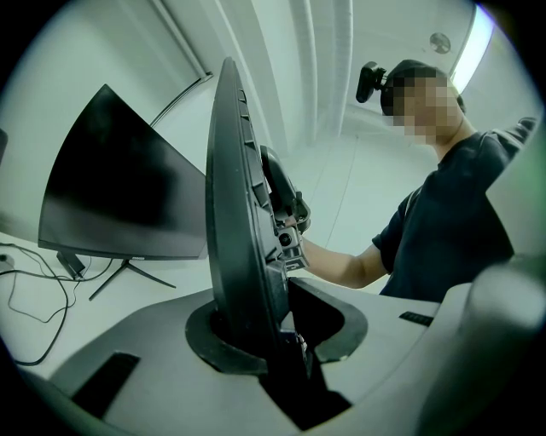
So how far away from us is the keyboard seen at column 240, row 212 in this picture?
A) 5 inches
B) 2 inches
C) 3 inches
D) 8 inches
C)
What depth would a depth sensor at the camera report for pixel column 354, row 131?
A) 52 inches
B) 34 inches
A)
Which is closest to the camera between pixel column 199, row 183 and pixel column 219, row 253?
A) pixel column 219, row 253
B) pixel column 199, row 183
A)
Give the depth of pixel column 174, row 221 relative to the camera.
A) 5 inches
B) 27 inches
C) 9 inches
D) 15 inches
D)
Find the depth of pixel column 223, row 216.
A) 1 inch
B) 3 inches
B)
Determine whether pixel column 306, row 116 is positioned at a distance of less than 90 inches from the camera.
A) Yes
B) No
A)
